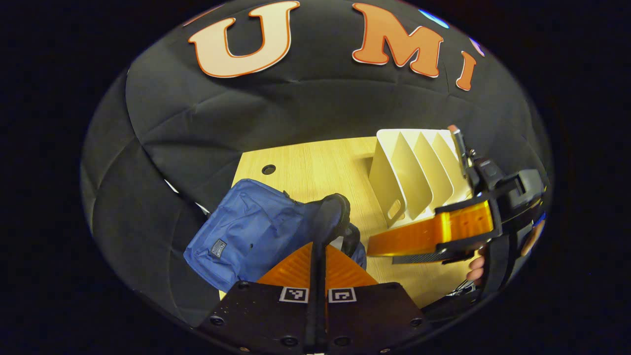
Relative to the camera, is the blue schoolbag at (x=246, y=236) farther off than the wooden table at (x=315, y=167)?
a. Yes
b. No
=> b
Say the depth of the surface at (x=299, y=124).
a. 22.4in
b. 14.8in
c. 9.8in
d. 33.9in
=> a
From the blue schoolbag at (x=246, y=236), how far is the white bookshelf at (x=414, y=173)?
a. 35.8in
b. 18.9in
=> b
